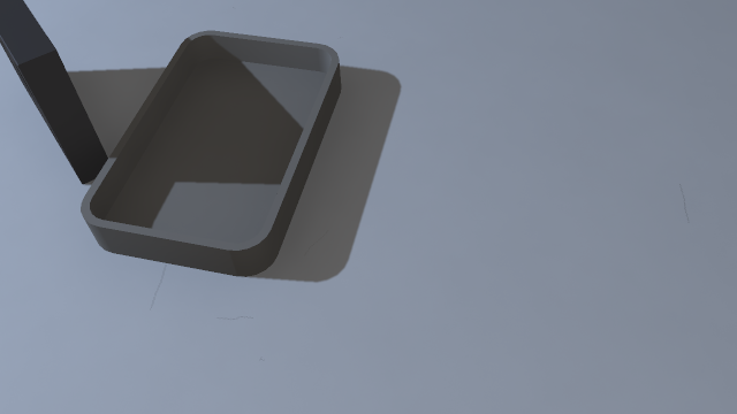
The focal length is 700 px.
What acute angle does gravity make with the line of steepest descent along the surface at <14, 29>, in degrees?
90°
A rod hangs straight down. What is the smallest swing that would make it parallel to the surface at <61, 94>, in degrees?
0°
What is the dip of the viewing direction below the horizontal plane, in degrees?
51°
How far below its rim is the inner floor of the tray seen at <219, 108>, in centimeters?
2.2 centimetres
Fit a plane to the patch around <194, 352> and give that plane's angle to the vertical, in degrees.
90°
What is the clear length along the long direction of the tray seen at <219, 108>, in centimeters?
17.6 centimetres
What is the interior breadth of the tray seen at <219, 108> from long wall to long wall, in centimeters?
10.8 centimetres
